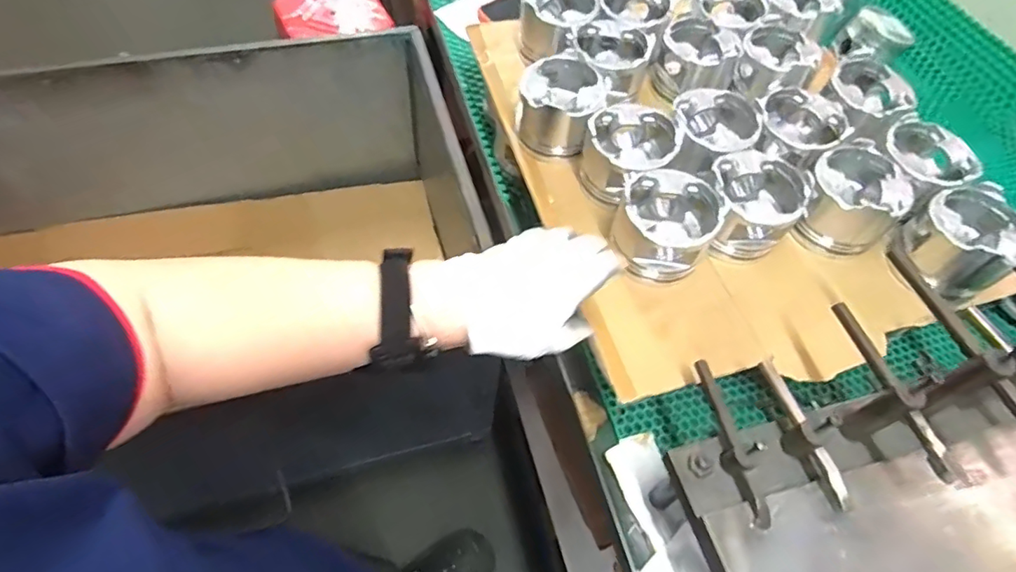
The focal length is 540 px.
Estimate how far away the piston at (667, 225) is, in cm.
57.4
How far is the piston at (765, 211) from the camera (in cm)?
59.9
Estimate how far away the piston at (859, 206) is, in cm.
61.3
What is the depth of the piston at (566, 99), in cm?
66.0
